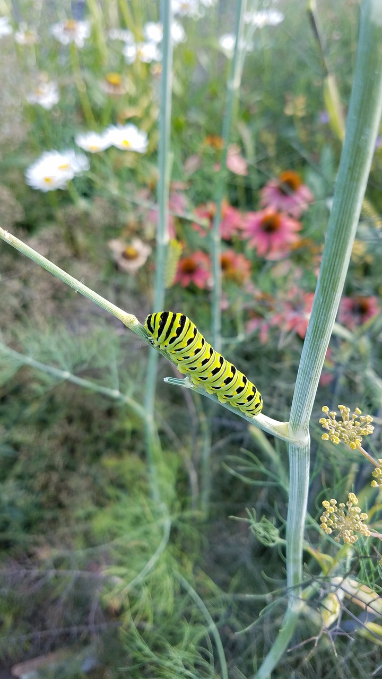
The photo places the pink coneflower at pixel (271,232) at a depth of 28.2 in.
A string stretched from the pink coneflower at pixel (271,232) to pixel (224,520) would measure 13.6 in.
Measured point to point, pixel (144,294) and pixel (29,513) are 12.5 in apart.
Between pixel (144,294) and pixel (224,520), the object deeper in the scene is pixel (144,294).
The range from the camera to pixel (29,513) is 26.2 in.
